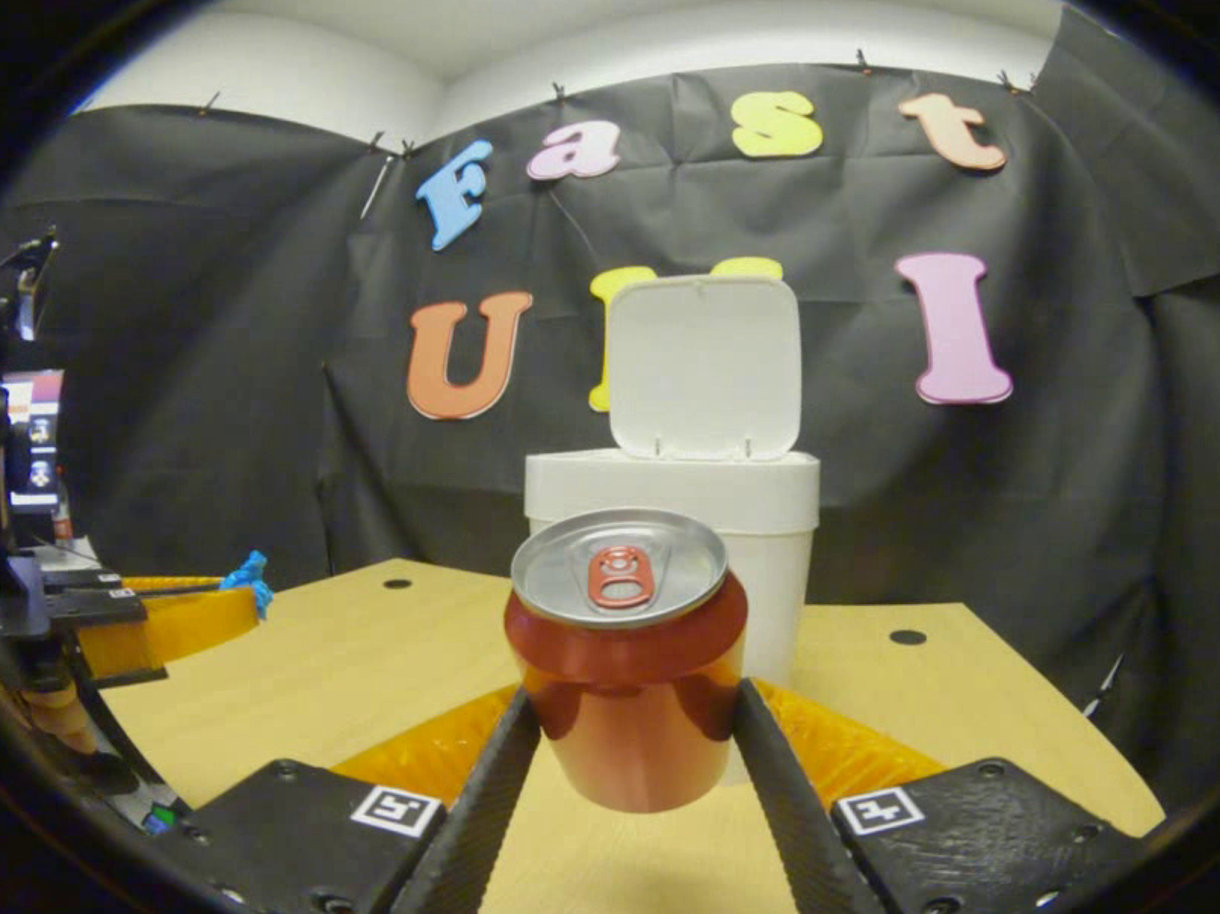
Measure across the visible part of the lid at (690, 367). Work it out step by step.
True size: about 19.1 cm
Edge pixels: (606, 367), (800, 367)
Size in pixels = 800 - 606 = 194 px
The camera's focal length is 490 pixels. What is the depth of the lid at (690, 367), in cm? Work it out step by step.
Depth = focal length * true size / size in pixels = 490 * 19.1 / 194 = 48.2 cm
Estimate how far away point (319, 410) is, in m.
0.980
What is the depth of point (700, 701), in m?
0.110
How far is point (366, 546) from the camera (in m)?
1.016
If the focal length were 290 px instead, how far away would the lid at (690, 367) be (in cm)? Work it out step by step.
Depth = focal length * true size / size in pixels = 290 * 19.1 / 194 = 28.6 cm
